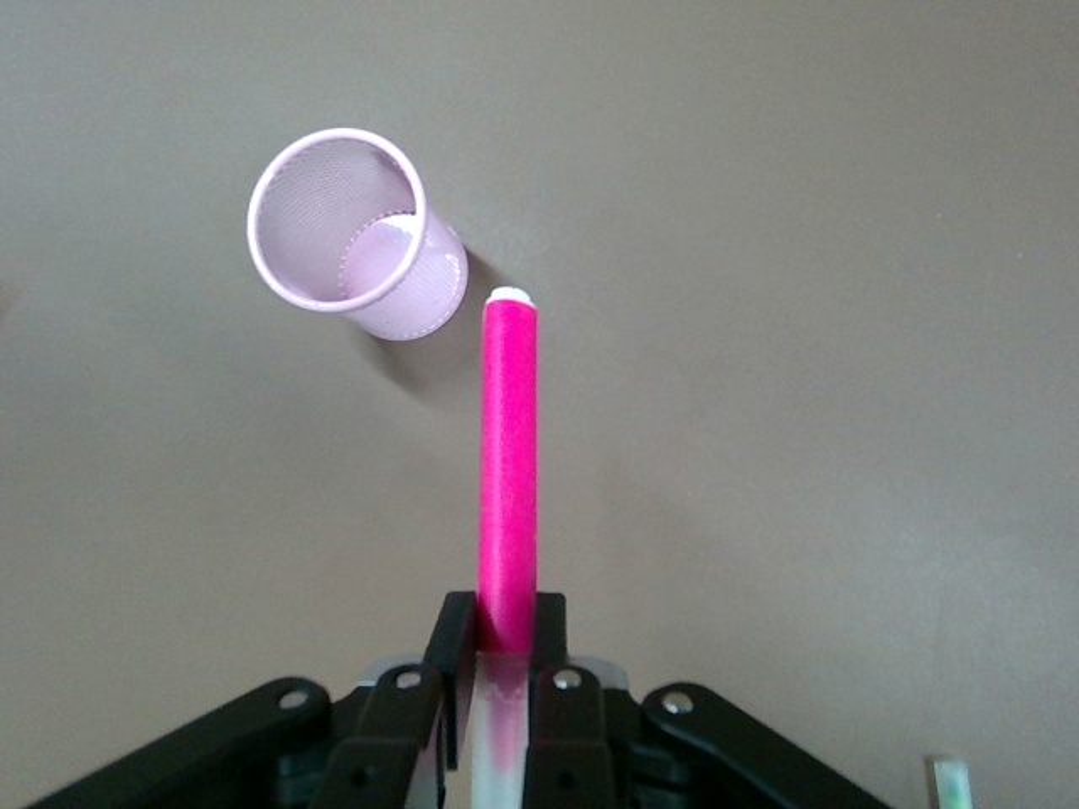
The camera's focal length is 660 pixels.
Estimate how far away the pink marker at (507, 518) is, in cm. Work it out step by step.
Actual span ≈ 9.5 cm
Opposite edges: (505, 651), (511, 289)
Apparent span = √((511 - 505)² + (651 - 289)²) = 362 px
Distance = focal length × actual span / apparent span = 660 × 9.5 / 362 = 17.3 cm
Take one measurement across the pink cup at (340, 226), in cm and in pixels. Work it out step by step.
Actual span ≈ 11.7 cm
Opposite edges: (290, 145), (410, 338)
Apparent span = √((410 - 290)² + (338 - 145)²) = 227 px
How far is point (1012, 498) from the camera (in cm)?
34.9
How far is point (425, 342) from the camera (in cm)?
39.9
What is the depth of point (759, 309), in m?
0.374
